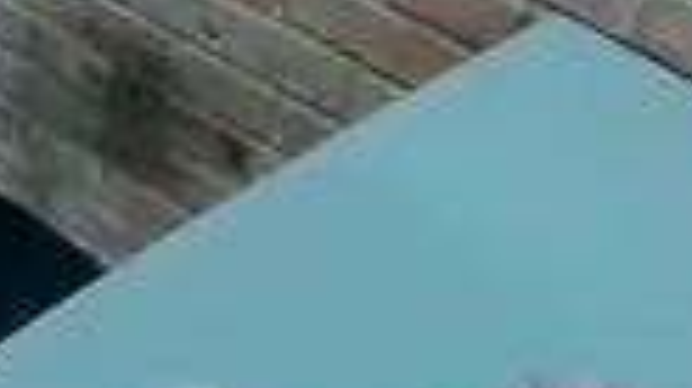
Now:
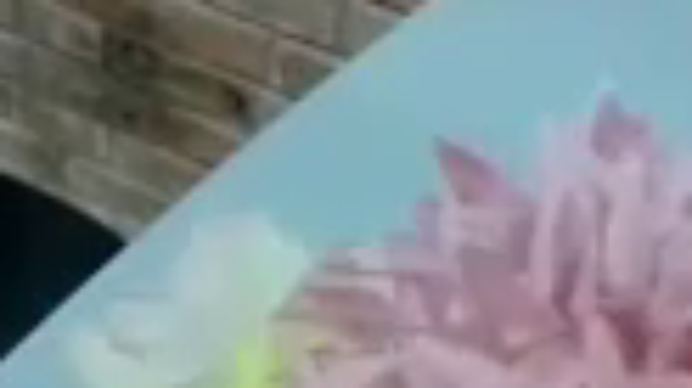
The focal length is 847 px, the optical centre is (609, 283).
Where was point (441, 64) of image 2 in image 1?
[450, 132]
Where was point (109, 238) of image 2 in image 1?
[87, 267]
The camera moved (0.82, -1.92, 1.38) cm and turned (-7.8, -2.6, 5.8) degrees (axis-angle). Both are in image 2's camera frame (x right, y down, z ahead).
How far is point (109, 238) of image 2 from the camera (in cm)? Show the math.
Same point in image 1: (87, 267)
Lens distortion: too large to triangulate
Depth ≈ 62.8 cm
